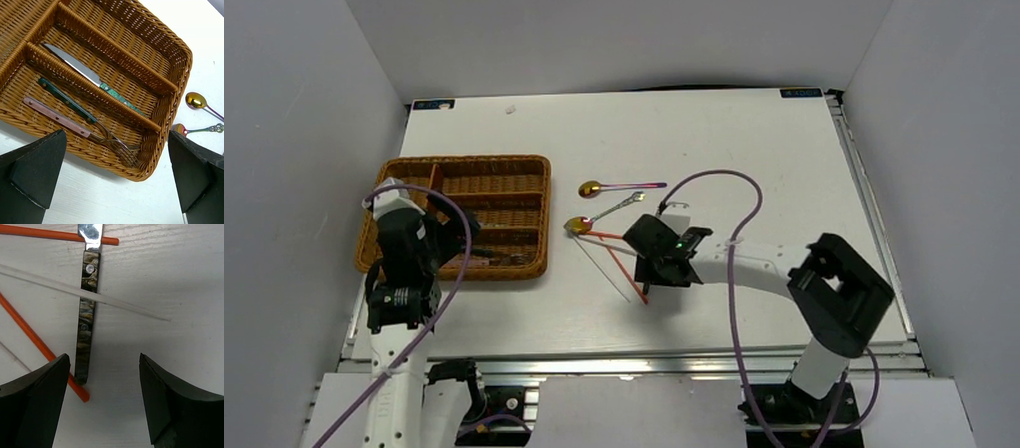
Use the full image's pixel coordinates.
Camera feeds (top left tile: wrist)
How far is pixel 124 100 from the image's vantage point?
13.89 inches

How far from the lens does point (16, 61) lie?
264 millimetres

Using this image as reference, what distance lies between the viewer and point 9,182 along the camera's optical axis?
7.9cm

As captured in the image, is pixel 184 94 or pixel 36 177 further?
pixel 184 94

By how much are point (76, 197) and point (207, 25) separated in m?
0.550

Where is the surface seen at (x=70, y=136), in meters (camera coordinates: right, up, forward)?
(-0.070, -0.042, 0.315)

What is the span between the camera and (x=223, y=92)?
1.638 feet

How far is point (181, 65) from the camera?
1.259ft

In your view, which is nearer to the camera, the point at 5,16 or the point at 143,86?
the point at 5,16

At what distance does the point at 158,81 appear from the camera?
34.8 cm

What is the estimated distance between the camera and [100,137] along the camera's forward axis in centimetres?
31.2

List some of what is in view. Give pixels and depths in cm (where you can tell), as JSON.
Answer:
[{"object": "pinkish fork", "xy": [70, 126], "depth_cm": 30.2}, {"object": "tray", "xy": [182, 65], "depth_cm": 38.2}, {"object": "silver-bladed knife", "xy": [84, 72]}]

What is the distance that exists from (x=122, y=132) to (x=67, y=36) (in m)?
0.203

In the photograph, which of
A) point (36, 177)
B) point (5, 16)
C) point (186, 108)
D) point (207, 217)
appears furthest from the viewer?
point (186, 108)

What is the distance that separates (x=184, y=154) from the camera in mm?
104

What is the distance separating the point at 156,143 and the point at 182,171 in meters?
0.214

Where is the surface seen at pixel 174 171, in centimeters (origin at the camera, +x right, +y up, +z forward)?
(4.4, -4.2, 12.6)

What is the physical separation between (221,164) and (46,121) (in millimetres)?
275
